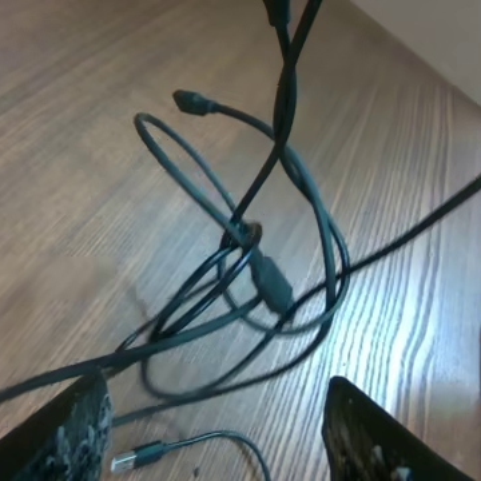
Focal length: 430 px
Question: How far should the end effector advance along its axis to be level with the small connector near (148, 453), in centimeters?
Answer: 10.4 centimeters

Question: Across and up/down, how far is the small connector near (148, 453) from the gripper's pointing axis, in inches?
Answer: Left: 1.7 inches and down: 6.0 inches

